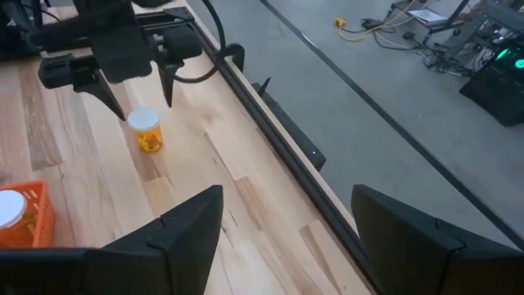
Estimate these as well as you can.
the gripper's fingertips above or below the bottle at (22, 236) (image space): above
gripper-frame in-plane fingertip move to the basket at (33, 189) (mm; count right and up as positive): [-294, -106]
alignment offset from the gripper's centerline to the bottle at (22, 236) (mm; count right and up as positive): [-312, -163]
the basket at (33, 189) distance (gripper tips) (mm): 367
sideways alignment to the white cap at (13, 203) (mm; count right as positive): -289
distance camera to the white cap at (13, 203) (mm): 293
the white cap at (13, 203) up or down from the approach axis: down
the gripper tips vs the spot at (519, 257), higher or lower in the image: higher
